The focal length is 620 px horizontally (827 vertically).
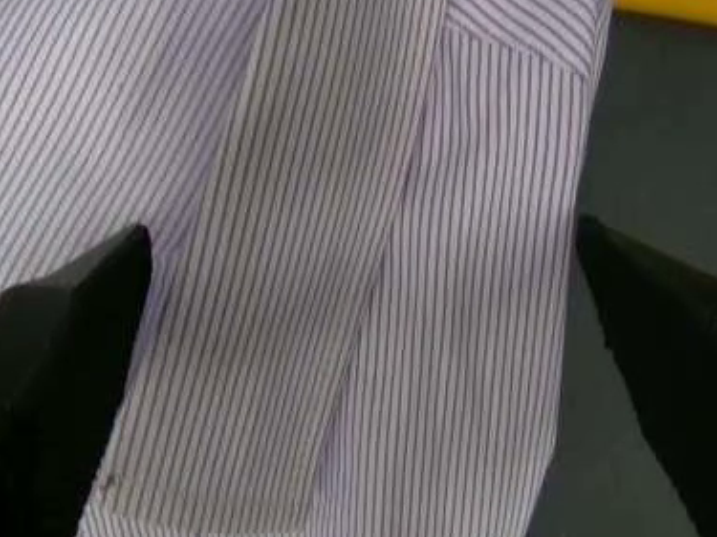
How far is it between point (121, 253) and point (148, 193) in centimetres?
2.8

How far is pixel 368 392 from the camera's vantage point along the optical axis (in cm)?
16.6

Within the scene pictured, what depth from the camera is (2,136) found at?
138 mm

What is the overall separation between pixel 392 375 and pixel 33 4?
0.369ft

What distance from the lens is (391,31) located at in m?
0.147

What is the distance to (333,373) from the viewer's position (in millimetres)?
160

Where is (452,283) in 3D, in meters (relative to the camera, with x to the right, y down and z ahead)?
(0.023, 0.003, 0.160)

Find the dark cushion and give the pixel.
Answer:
[702,165]

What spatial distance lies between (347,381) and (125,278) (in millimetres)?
65

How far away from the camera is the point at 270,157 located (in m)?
0.141

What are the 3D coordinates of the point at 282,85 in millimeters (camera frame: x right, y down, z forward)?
(-17, -31, 139)

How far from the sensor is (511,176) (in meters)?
0.157

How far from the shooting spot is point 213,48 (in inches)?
5.75

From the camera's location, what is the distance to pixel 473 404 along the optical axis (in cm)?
16.7

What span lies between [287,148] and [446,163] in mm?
41
